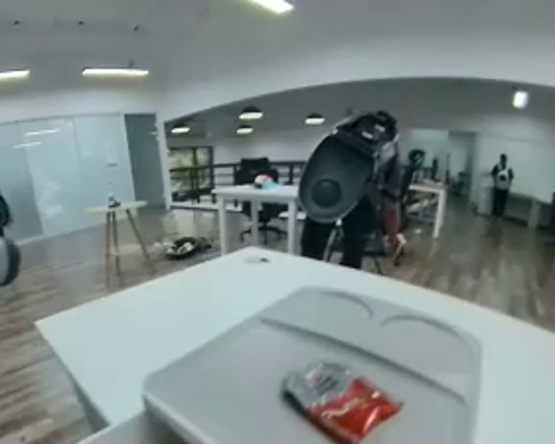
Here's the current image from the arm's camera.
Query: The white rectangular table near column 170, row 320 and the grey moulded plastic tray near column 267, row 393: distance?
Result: Straight line: 28.7 centimeters.
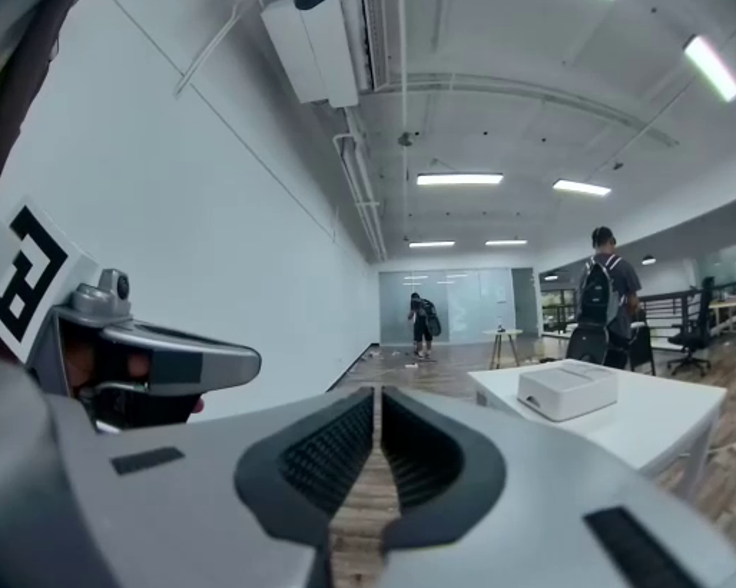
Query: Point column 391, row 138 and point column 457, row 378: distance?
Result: Straight line: 380.6 centimeters.
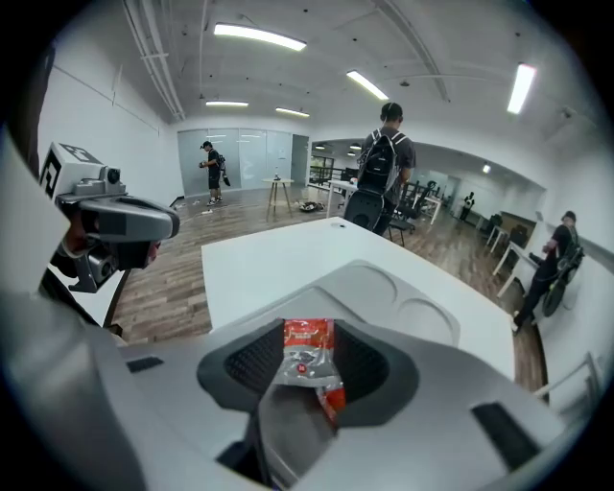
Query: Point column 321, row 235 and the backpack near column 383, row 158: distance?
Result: Straight line: 99.8 centimeters.
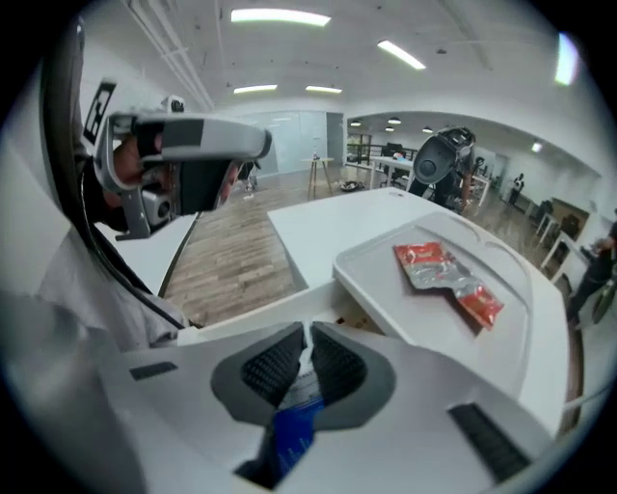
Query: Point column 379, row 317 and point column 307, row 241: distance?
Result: Straight line: 23.5 centimeters.
